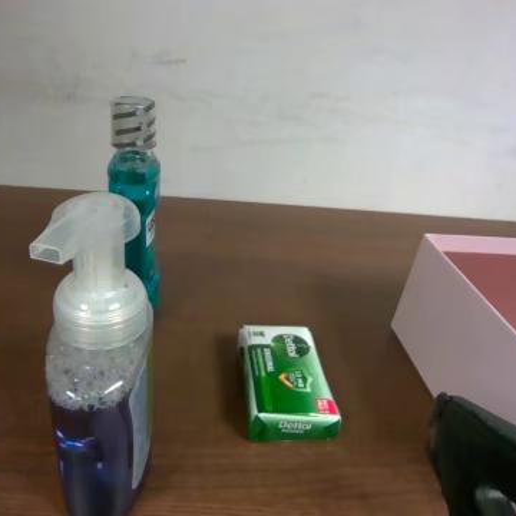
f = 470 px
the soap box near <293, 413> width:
54mm
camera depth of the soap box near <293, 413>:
288mm
